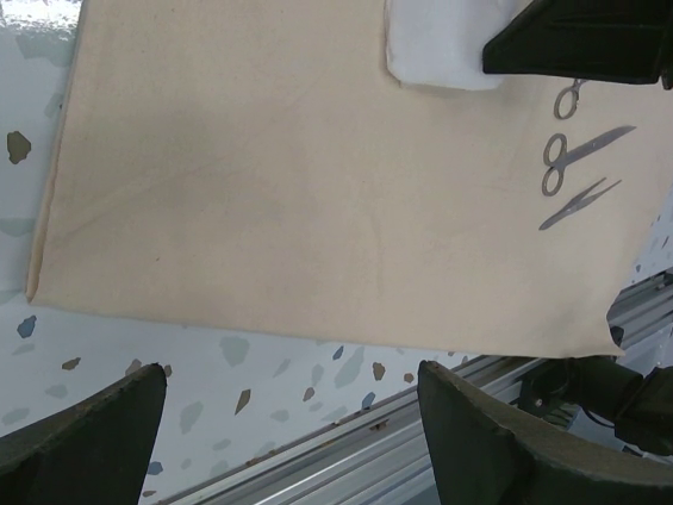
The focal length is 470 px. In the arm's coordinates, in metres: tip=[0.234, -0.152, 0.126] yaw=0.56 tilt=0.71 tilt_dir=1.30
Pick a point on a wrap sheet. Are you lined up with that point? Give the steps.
Wrap sheet: pixel (250, 179)
Where the gripper would land, going straight down: (180, 267)
Error right in the picture ≈ 0.042 m
Error up in the picture ≈ 0.040 m
Picture right, in the arm's axes = (cos(yaw), sin(yaw)) = (cos(0.56), sin(0.56)) = (0.847, 0.531)
Picture up, in the arm's axes = (-sin(yaw), cos(yaw)) = (-0.531, 0.847)
Move = error right × picture right + error up × picture up = 0.042 × (0.847, 0.531) + 0.040 × (-0.531, 0.847) = (0.014, 0.056) m
Goal = tip + move = (0.234, -0.152) + (0.014, 0.056) = (0.248, -0.096) m
Distance to move = √(0.014² + 0.056²) = 0.058 m
Lined up (within 0.02 m)? 0.058 ≥ 0.02, so no
